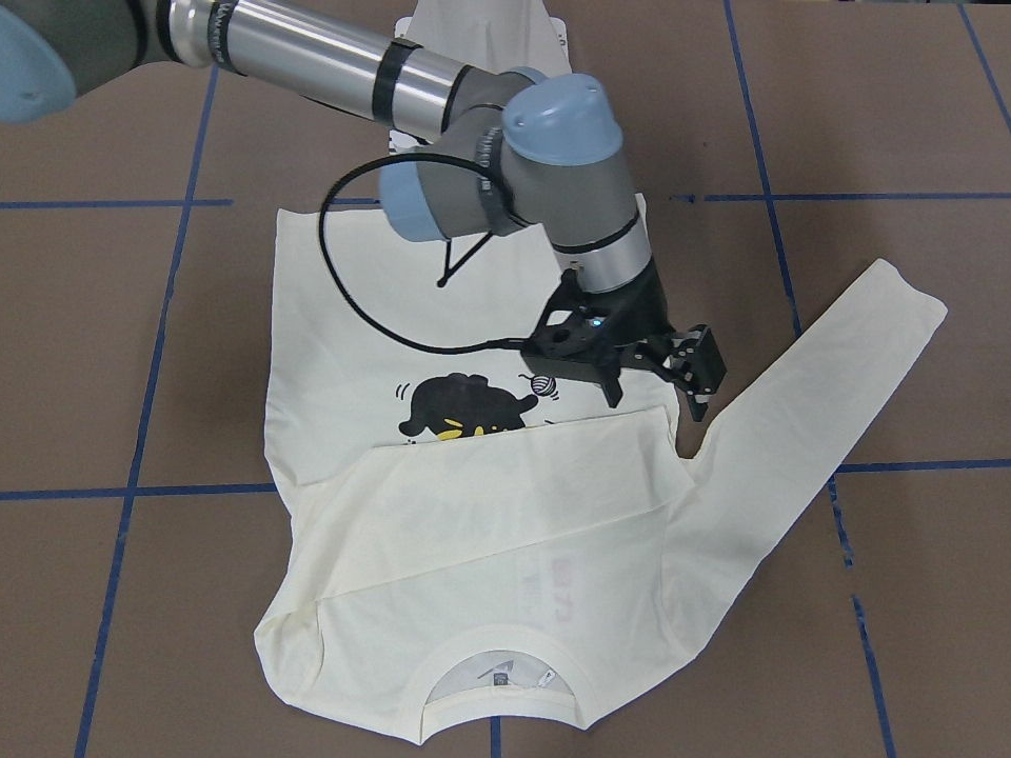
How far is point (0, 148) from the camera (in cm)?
99.5
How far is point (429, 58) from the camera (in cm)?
64.9
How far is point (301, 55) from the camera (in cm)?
65.1
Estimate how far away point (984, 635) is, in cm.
78.5
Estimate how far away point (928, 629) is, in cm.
78.2
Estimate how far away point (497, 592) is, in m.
0.78
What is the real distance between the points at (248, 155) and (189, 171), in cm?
8.0
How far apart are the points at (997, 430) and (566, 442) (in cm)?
53.1
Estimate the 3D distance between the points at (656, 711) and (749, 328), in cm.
47.1
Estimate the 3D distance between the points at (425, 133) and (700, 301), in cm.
44.2
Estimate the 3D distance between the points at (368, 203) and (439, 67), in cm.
37.4
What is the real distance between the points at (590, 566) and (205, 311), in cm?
56.3
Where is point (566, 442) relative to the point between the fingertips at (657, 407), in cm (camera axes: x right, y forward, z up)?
-8.4, 13.9, -4.5
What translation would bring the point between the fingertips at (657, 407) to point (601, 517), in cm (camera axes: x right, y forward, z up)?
-4.5, 10.3, -12.6
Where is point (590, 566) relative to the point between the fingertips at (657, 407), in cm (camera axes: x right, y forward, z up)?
-6.0, 8.1, -17.6
